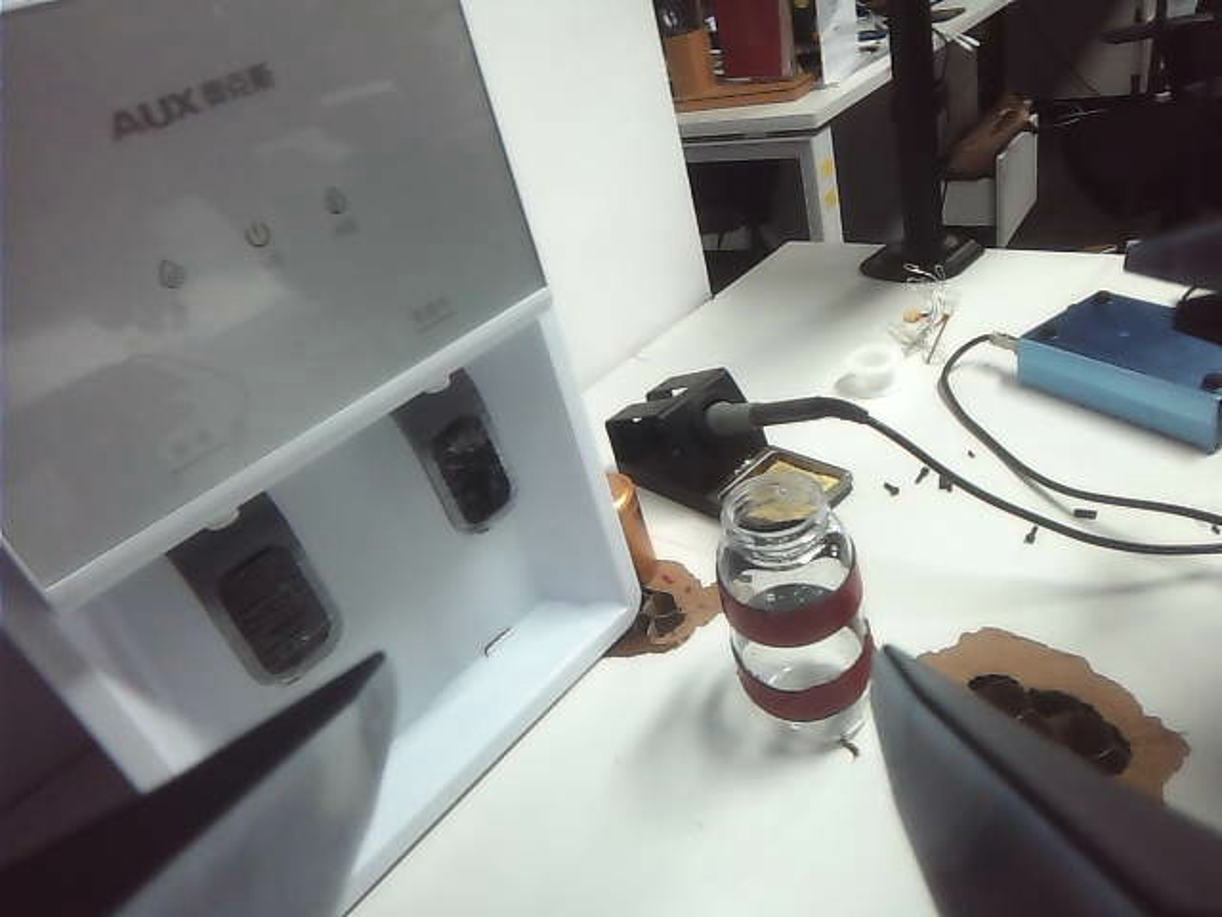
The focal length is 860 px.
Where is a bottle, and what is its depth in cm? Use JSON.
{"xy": [787, 558], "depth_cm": 36.1}
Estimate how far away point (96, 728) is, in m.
0.304
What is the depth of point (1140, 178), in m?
1.387
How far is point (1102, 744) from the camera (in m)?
0.383
